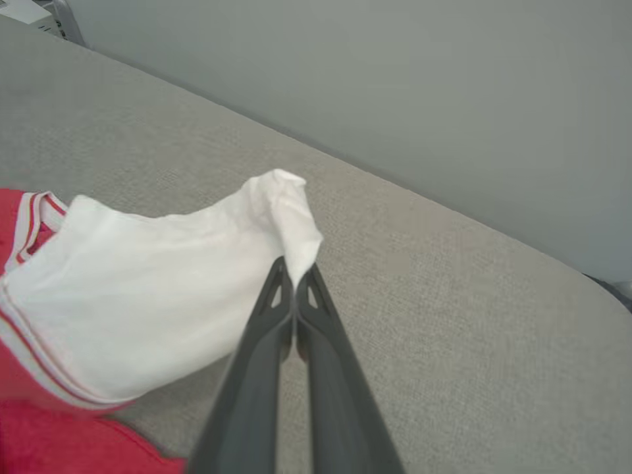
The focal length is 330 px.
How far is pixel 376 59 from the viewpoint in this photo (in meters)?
0.420

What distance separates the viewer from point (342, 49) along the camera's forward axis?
0.430 m

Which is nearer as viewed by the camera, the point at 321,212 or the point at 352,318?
the point at 352,318

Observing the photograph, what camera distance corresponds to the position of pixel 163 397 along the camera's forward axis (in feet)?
0.660

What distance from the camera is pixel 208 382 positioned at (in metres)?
0.210

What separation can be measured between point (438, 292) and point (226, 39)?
48.6cm

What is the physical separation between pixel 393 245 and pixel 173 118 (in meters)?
0.262

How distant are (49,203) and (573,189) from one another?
0.576 meters

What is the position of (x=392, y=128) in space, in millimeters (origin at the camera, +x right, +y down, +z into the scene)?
(110, -159, 488)

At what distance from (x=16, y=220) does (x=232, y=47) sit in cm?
41.8

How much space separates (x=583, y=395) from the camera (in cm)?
27.3

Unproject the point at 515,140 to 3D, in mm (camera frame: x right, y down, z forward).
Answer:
(245, -120, 422)

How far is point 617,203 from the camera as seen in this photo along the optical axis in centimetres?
42.2

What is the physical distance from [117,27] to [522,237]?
828 mm

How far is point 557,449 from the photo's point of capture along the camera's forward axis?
0.246 meters

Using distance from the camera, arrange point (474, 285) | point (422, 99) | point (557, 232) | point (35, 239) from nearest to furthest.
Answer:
point (35, 239) → point (474, 285) → point (422, 99) → point (557, 232)

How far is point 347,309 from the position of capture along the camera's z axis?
0.849 feet

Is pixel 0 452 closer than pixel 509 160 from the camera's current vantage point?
Yes

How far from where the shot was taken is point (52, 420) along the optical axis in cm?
16.9

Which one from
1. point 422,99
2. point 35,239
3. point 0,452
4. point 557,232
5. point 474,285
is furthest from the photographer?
point 557,232

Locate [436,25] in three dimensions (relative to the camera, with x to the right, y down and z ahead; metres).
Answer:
(0.131, -0.232, 0.363)

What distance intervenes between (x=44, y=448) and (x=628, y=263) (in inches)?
26.55
